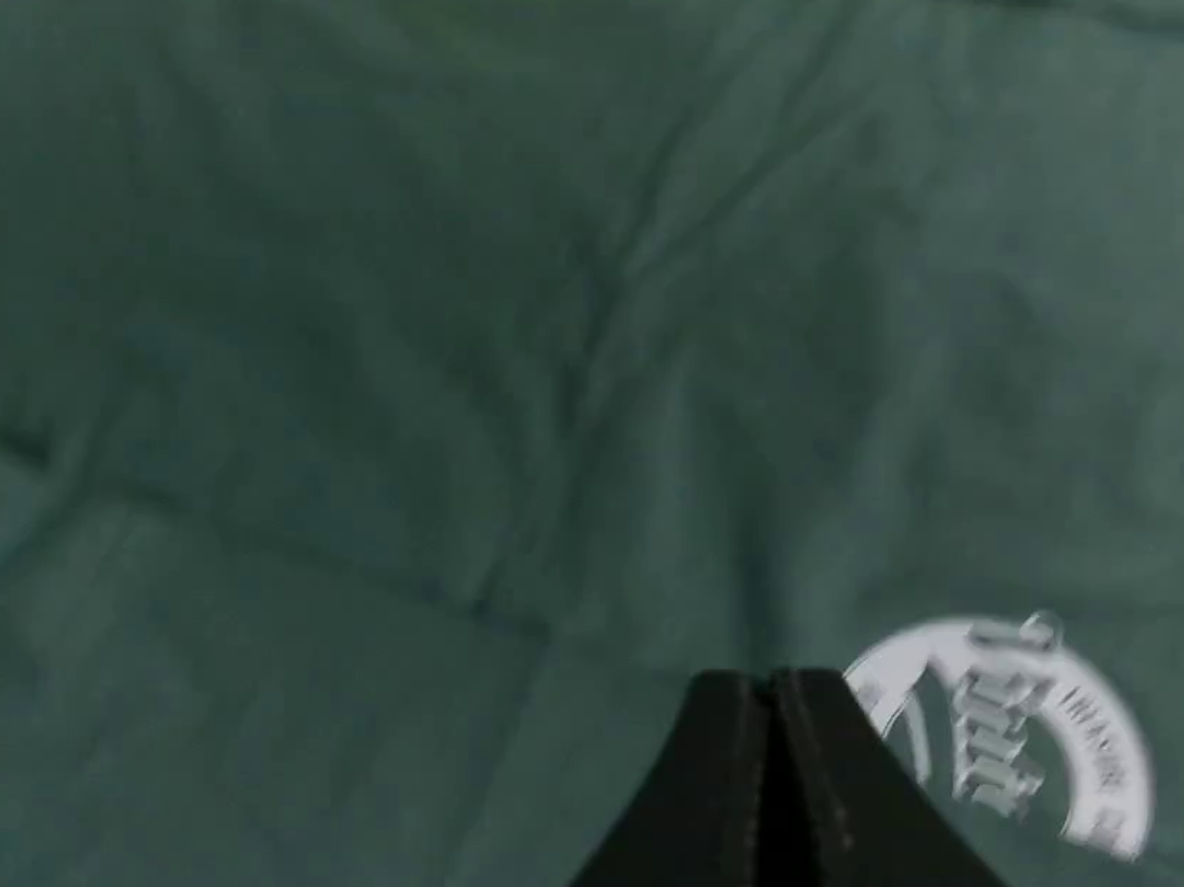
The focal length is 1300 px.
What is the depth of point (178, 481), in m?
0.42
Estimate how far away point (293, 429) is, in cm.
41.6
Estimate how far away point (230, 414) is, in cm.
42.4
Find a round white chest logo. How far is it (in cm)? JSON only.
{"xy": [980, 675], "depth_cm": 34.0}
